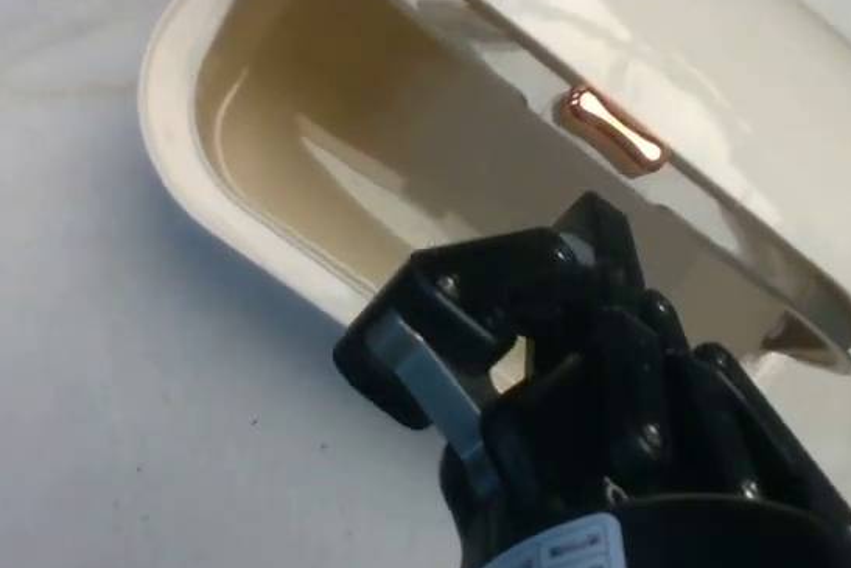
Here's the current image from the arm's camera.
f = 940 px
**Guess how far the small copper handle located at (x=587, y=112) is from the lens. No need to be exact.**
Roughly 13 inches.

